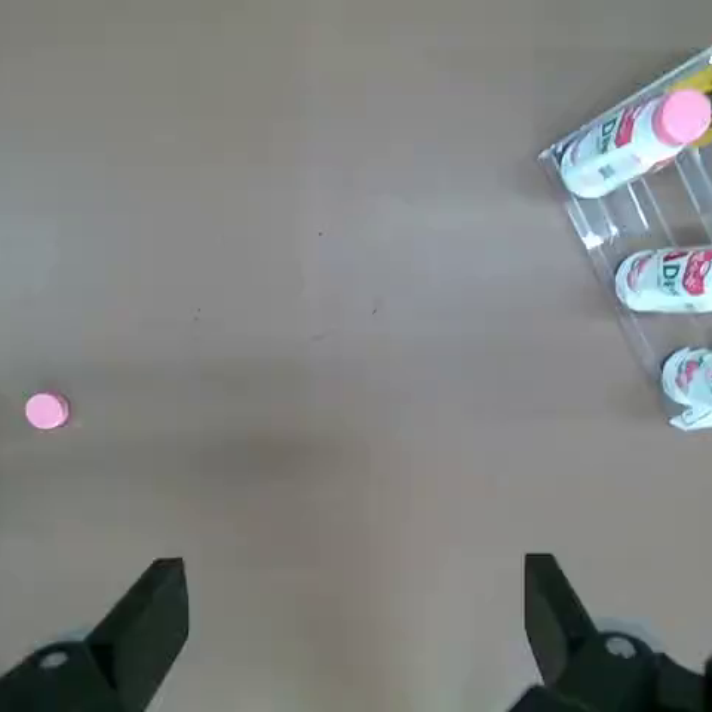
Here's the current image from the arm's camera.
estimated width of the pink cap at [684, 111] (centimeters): 4.2
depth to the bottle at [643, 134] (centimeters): 45.9
